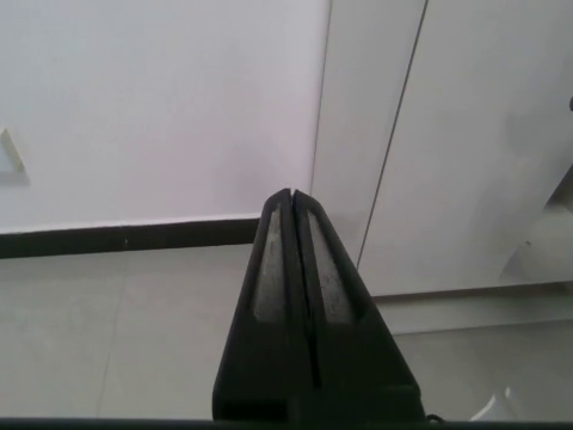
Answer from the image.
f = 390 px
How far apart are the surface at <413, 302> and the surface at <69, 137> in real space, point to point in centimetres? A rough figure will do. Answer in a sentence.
It's about 66 cm.
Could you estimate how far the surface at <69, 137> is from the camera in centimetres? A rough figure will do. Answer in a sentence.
The camera is 60 cm from the surface at <69, 137>.
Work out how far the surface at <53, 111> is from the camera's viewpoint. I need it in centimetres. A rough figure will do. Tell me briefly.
Close to 57 cm.
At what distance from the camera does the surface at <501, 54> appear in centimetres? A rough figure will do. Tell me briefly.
Depth: 37 cm.
